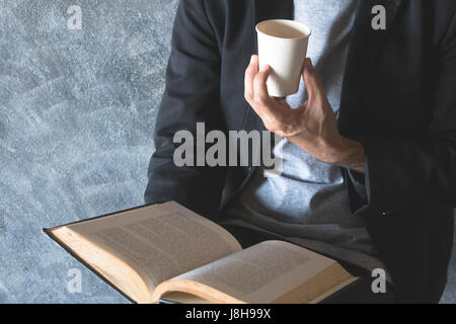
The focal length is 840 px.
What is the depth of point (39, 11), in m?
1.536
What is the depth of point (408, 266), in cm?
128.2
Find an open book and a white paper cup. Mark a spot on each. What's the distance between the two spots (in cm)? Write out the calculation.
Open book: pixel (196, 260), depth ≈ 104.4 cm
White paper cup: pixel (283, 54), depth ≈ 102.7 cm
Gap across the image ≈ 27.8 cm
Depth gap = 104.4 − 102.7 = 1.7 cm
Total distance = √(gap across the image² + depth gap²) = √(27.8² + 1.7²) = 27.9 cm
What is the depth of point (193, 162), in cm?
133.4
